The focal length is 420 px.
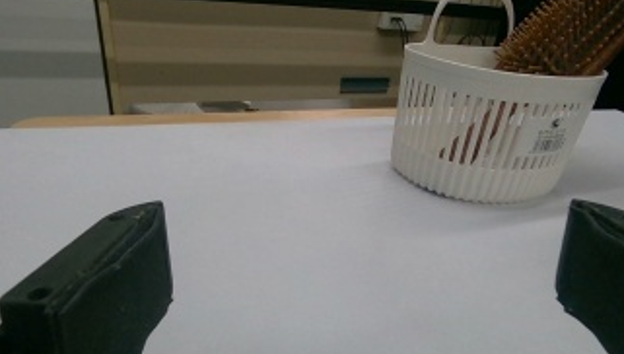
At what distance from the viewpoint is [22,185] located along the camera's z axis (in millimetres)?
292

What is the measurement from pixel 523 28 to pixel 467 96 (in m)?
0.140

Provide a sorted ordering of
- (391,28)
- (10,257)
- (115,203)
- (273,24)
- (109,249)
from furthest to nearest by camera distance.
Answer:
(391,28) → (273,24) → (115,203) → (10,257) → (109,249)

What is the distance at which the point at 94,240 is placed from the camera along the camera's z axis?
0.073 m

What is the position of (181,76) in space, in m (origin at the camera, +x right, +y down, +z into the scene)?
(-0.427, -0.328, 1.404)

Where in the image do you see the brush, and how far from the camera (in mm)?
[576,22], 345 mm

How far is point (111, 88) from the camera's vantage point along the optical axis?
4.327 feet

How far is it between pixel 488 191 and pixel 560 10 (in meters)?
0.174

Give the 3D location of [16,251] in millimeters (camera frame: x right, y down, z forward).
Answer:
(-160, 41, 228)

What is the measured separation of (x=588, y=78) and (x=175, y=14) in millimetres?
1256

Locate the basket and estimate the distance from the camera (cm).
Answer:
[488,125], 29.2 cm

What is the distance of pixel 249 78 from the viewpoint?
149.1 cm

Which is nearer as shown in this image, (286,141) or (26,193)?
(26,193)

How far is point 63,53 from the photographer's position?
122.2cm

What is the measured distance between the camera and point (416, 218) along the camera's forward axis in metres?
0.296

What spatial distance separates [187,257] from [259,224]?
53 mm

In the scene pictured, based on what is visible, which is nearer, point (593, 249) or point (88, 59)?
point (593, 249)

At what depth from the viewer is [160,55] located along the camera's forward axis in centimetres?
134.8

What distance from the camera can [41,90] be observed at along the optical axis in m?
1.238
